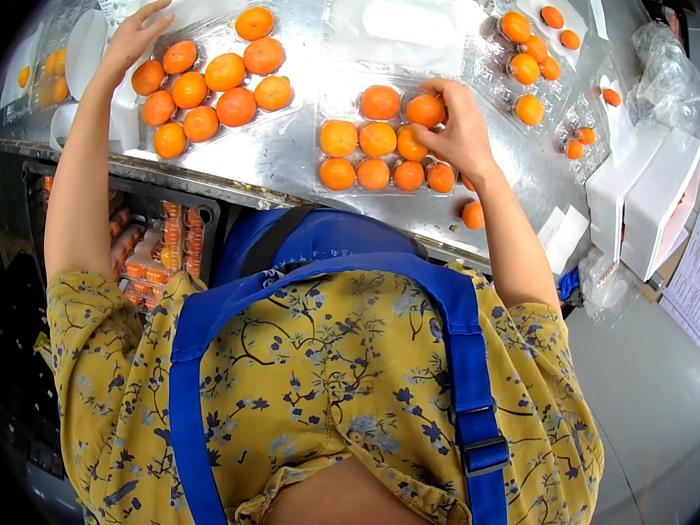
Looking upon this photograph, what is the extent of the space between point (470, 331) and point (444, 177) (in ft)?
0.936

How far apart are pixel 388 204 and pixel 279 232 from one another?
0.197 meters

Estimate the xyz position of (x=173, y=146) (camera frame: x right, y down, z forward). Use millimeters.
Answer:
(-242, -155, 284)

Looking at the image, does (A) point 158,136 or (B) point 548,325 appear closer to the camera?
(B) point 548,325

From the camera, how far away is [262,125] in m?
0.330

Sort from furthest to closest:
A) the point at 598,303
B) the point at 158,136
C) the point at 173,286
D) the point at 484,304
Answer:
the point at 598,303, the point at 158,136, the point at 484,304, the point at 173,286

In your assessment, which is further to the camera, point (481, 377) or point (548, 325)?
point (548, 325)

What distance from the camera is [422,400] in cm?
14.0

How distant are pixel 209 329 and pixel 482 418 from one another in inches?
6.39

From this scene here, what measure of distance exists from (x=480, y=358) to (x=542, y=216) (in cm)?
54.3

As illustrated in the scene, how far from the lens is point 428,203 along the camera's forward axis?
458 millimetres

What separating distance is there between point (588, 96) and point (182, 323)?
2.491 ft

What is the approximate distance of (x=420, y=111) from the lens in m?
0.282

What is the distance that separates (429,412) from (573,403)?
0.437 ft

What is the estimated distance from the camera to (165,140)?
0.274 meters

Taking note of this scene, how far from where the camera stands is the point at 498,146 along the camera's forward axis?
39.6 centimetres

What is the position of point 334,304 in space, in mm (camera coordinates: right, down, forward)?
(-11, 30, 194)

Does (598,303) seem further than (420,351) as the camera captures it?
Yes

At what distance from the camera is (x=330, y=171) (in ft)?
1.175

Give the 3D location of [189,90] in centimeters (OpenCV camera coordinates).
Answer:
(-20.9, -21.6, 24.5)

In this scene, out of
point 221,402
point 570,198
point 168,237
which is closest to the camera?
point 221,402

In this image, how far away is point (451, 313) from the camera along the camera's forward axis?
0.176 meters

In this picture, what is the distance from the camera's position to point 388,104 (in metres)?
0.299
